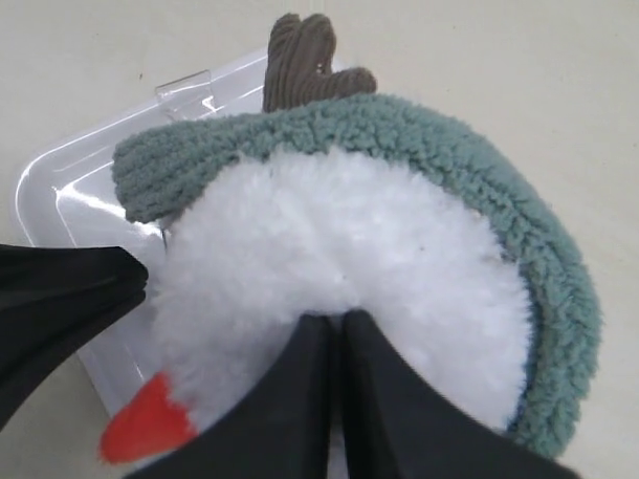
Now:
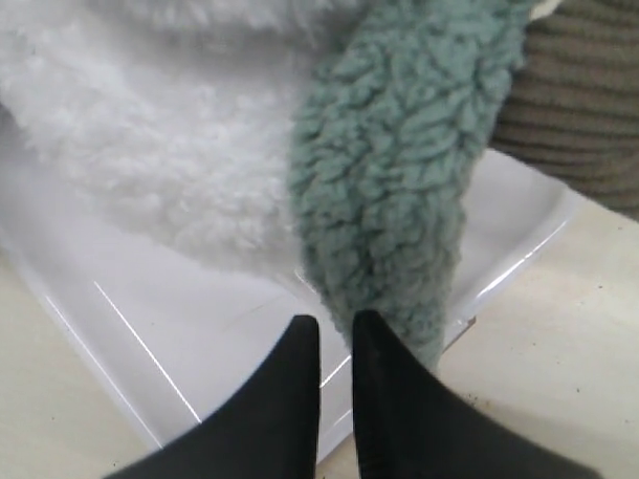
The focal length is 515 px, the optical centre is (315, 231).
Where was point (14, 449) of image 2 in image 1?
out of view
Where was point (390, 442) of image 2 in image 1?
on the gripper
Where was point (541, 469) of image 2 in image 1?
on the gripper
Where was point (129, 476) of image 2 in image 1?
on the gripper
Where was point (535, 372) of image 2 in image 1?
out of view
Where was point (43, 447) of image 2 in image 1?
out of view
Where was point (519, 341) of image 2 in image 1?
out of view
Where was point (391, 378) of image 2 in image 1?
on the gripper
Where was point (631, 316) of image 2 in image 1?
out of view
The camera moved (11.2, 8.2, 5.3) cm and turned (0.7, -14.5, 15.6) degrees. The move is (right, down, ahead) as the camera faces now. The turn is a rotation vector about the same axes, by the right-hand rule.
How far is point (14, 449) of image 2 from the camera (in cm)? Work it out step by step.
Match in image 1: out of view, so can't triangulate
Depth by eye ~ 22.8 cm
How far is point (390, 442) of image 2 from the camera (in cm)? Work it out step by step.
Match in image 1: it moves with the camera, so can't triangulate
Depth by eye ~ 6.6 cm
